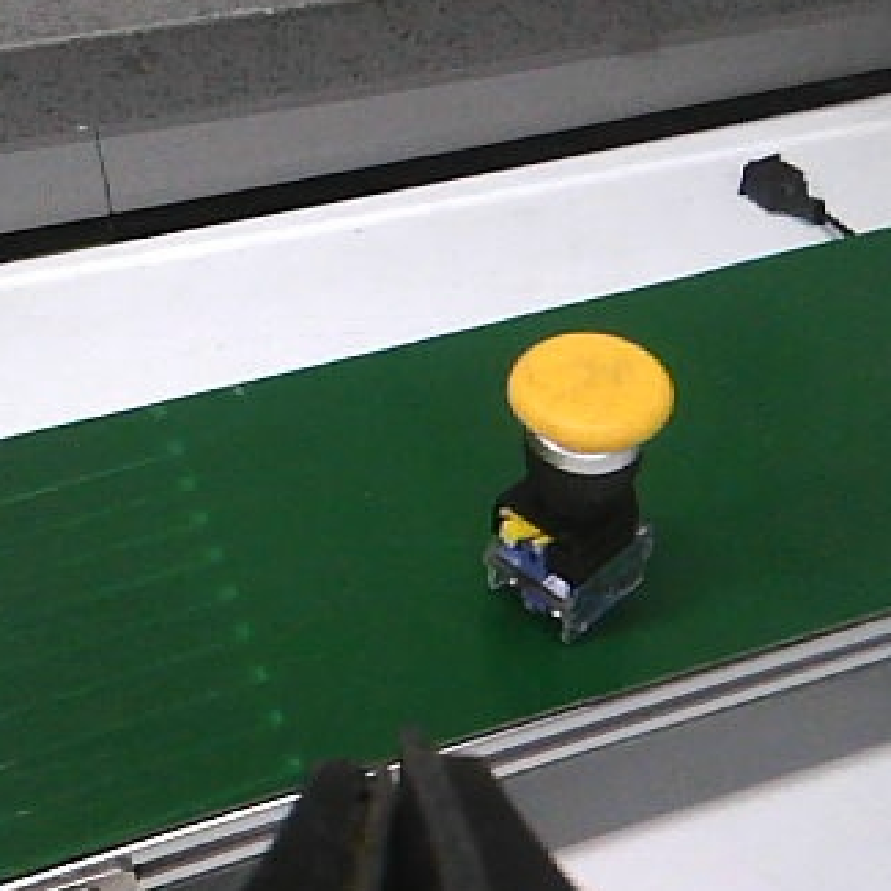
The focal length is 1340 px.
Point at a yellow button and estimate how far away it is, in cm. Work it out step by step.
Position in the image: (590, 393)
Edge pixels: (508, 392), (673, 392)
Size in the image = 673 − 508 = 165 px
Actual size ≈ 3.6 cm
Distance = focal length × actual size ÷ size in the image = 1340 × 3.6 ÷ 165 = 29.2 cm
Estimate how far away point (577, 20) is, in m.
0.572
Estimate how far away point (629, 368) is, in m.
0.304
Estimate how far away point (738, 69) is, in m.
0.628
